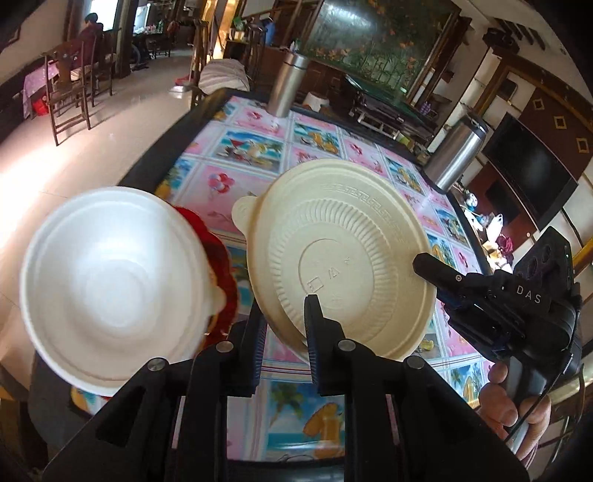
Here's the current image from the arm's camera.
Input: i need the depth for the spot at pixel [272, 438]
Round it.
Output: 6 in.
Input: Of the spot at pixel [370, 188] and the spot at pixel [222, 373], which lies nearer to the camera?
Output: The spot at pixel [222, 373].
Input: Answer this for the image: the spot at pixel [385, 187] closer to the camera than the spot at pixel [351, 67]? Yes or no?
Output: Yes.
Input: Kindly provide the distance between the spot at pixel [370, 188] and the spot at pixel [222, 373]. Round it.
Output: 6 in.
